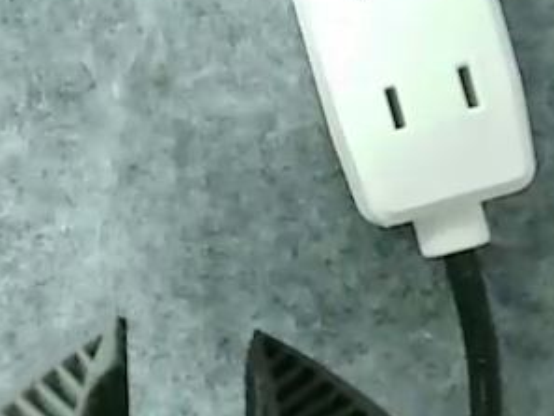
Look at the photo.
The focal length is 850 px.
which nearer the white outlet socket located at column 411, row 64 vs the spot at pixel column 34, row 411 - The spot at pixel column 34, row 411.
